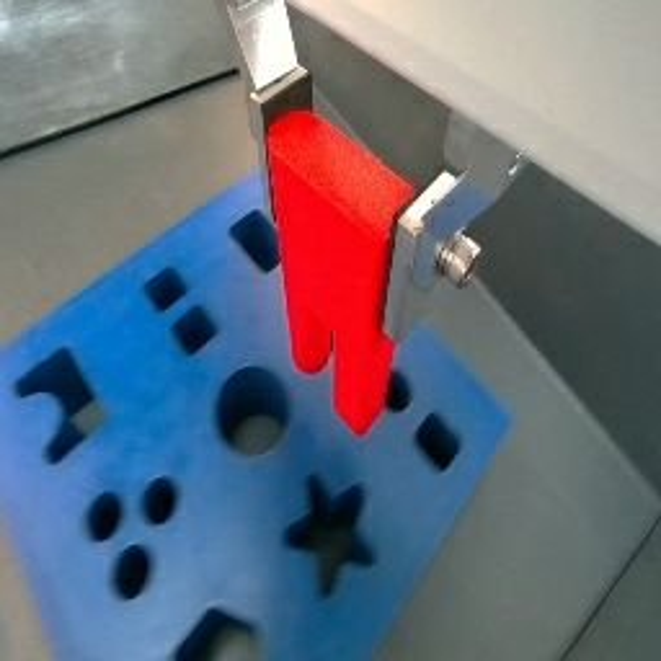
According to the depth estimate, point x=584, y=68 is 6.2 cm from the camera.
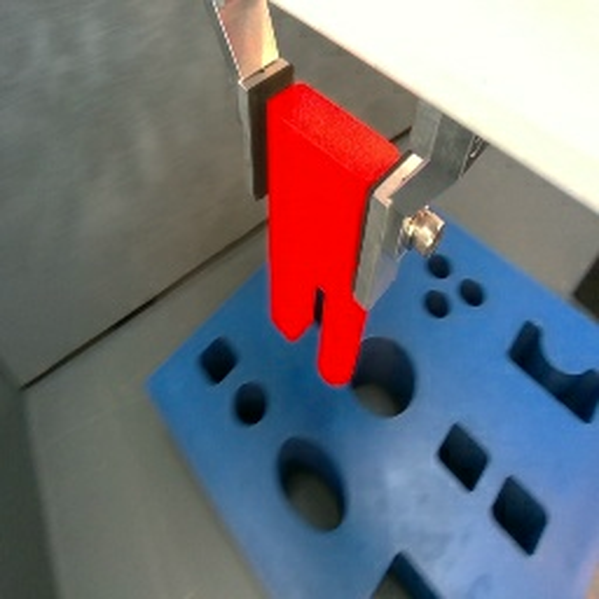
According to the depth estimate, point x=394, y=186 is 10.9 cm from the camera.
